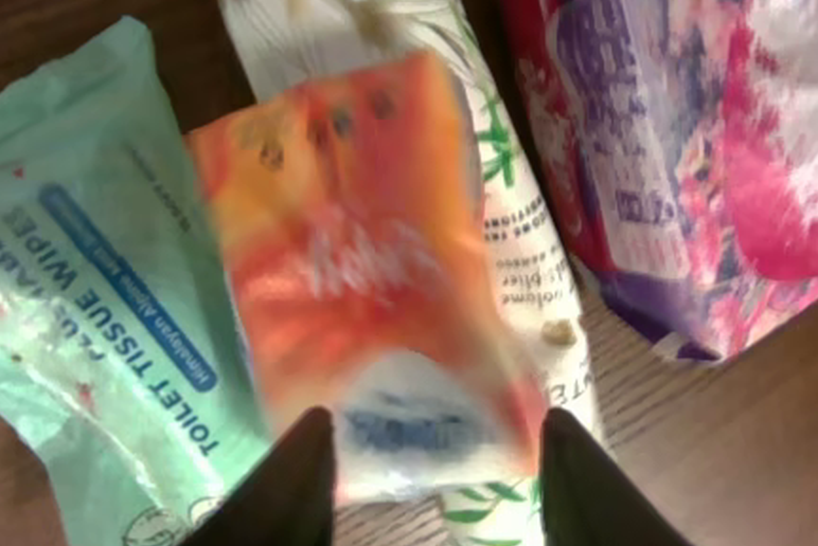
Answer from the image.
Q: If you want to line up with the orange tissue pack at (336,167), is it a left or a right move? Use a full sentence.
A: The orange tissue pack is positioned to the gripper's left.
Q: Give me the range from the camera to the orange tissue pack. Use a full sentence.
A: The distance from the camera to the orange tissue pack is 0.101 metres.
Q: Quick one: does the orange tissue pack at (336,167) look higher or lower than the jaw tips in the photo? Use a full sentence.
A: In the photo, the orange tissue pack at (336,167) appears higher than the jaw tips.
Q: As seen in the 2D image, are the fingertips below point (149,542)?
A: No.
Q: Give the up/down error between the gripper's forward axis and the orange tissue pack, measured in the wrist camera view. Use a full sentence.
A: Viewed through the wrist-mounted camera, the orange tissue pack is displaced vertically from the gripper's boresight by 0.036 metres up.
